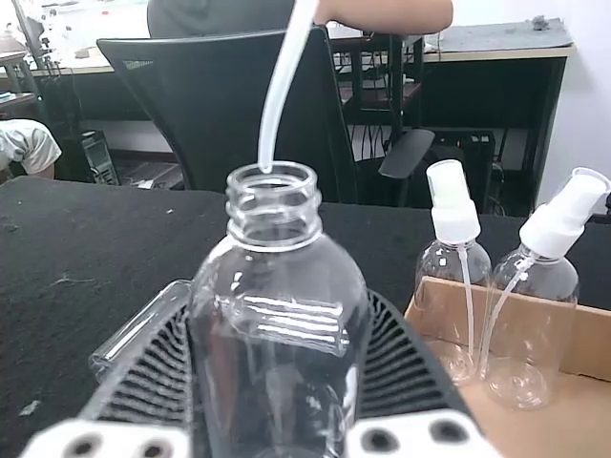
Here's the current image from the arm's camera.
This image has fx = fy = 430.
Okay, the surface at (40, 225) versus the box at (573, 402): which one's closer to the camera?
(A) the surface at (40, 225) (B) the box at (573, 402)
(B) the box at (573, 402)

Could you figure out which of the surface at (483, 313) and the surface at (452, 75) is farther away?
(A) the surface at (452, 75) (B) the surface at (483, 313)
(A) the surface at (452, 75)

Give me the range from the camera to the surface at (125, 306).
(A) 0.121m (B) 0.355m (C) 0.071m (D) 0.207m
(B) 0.355m

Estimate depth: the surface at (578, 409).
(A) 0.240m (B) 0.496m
(A) 0.240m

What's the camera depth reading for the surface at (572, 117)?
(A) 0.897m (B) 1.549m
(B) 1.549m

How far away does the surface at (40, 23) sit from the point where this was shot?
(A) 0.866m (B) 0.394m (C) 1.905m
(C) 1.905m

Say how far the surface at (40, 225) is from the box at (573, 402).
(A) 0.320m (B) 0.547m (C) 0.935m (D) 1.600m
(B) 0.547m

